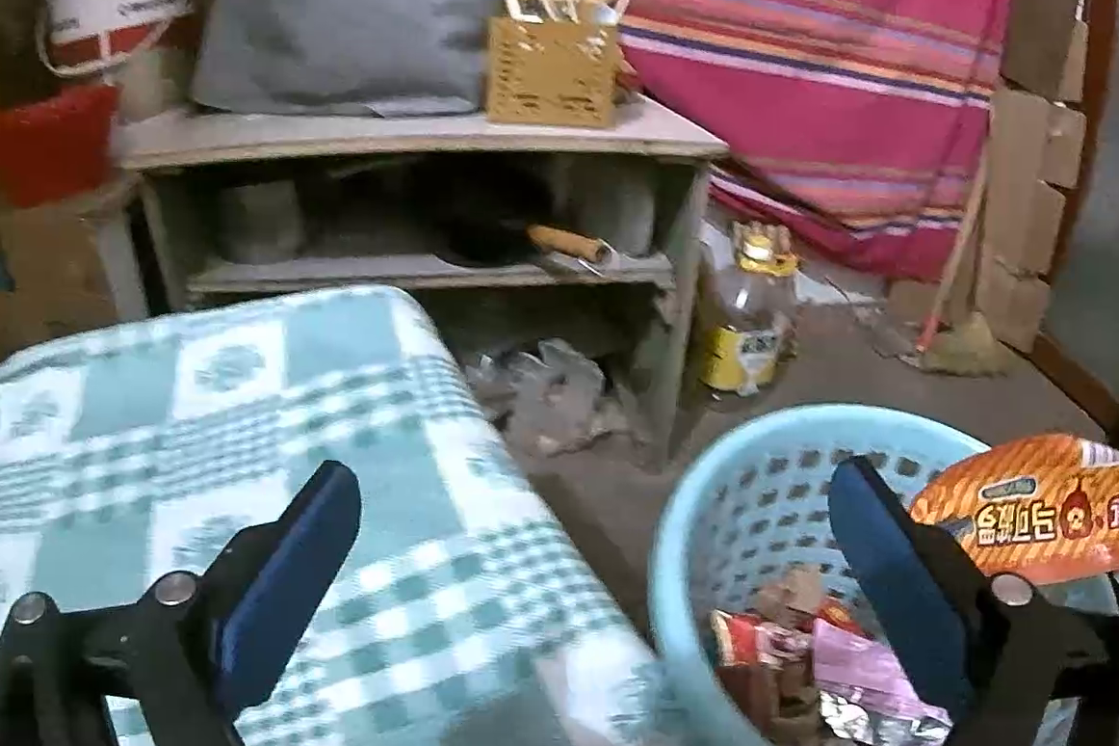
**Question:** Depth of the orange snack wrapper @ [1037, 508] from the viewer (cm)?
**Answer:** 17.6 cm

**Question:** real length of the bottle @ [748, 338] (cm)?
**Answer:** 33.6 cm

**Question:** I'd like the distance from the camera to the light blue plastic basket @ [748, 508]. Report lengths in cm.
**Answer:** 32.0 cm

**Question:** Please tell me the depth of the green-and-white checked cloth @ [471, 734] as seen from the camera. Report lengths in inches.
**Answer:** 6.6 in

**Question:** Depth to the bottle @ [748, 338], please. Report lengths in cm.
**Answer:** 106.7 cm

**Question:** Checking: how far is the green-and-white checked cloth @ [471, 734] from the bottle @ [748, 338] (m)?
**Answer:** 0.962 m

